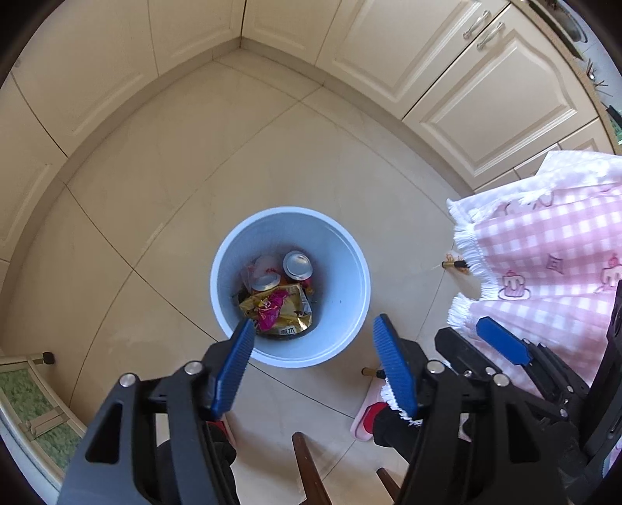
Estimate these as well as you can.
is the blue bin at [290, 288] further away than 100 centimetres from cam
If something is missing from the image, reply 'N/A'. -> No
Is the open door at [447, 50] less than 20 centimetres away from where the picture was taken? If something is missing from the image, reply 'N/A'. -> N/A
